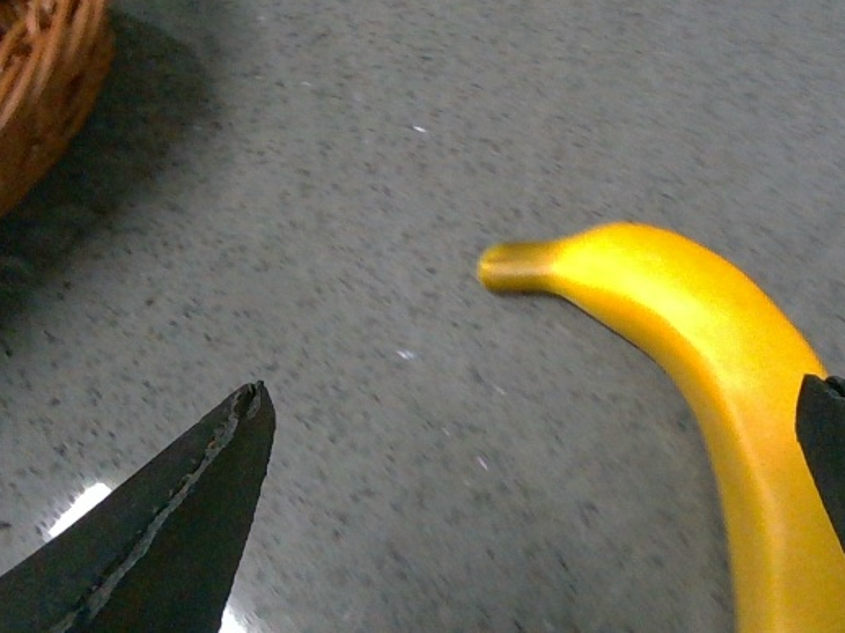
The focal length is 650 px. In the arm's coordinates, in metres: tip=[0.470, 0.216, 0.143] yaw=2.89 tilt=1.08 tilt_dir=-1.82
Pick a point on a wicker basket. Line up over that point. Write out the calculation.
Wicker basket: at (8, 124)
Going straight down, the gripper lands at: (485, 522)
Offset right in the image ≈ -0.144 m
Offset up in the image ≈ 0.096 m
Image right, in the arm's axes = (cos(yaw), sin(yaw)) = (cos(2.89), sin(2.89)) = (-0.969, 0.249)
Image up, in the arm's axes = (-sin(yaw), cos(yaw)) = (-0.249, -0.969)
Move = offset right * image right + offset up * image up = -0.144 * (-0.969, 0.249) + 0.096 * (-0.249, -0.969) = (0.116, -0.129) m
Target = tip + move = (0.470, 0.216) + (0.116, -0.129) = (0.586, 0.087) m
Length of the move = sqrt(0.116^2 + (-0.129)^2) = 0.173 m
Lined up to begin with (within 0.02 m)? 0.173 >= 0.02, so no
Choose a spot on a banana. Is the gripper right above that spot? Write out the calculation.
Banana: at (674, 298)
Going straight down, the gripper lands at: (485, 522)
Offset right in the image ≈ 0.056 m
Offset up in the image ≈ 0.059 m
Image right, in the arm's axes = (cos(yaw), sin(yaw)) = (cos(2.89), sin(2.89)) = (-0.969, 0.249)
Image up, in the arm's axes = (-sin(yaw), cos(yaw)) = (-0.249, -0.969)
Move = offset right * image right + offset up * image up = 0.056 * (-0.969, 0.249) + 0.059 * (-0.249, -0.969) = (-0.069, -0.043) m
Target = tip + move = (0.470, 0.216) + (-0.069, -0.043) = (0.401, 0.173) m
Length of the move = sqrt((-0.069)^2 + (-0.043)^2) = 0.081 m
Lined up (within 0.02 m)? 0.081 >= 0.02, so no
